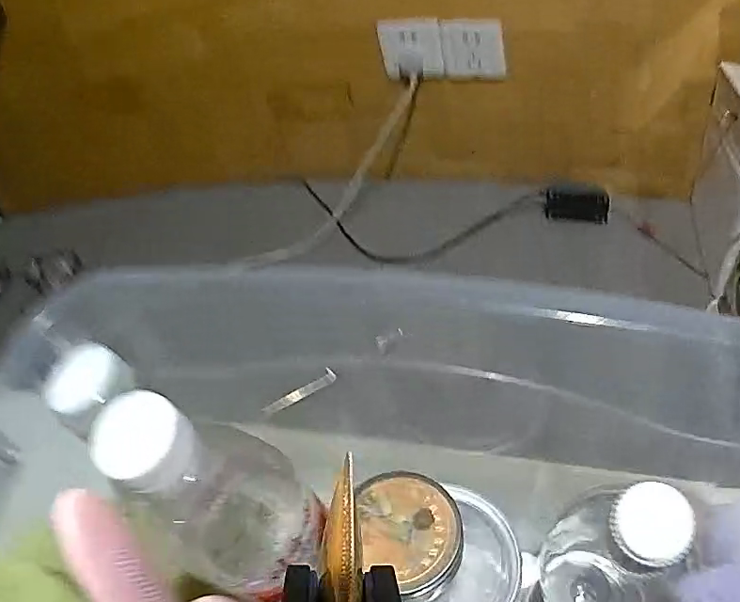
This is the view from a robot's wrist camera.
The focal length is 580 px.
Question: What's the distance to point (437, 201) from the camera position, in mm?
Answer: Approximately 882 mm

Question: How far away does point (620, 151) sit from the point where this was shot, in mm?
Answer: Approximately 790 mm

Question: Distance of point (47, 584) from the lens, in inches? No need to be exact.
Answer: Approximately 6 in

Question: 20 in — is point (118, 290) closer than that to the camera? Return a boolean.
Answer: True

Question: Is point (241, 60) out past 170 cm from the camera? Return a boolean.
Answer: False

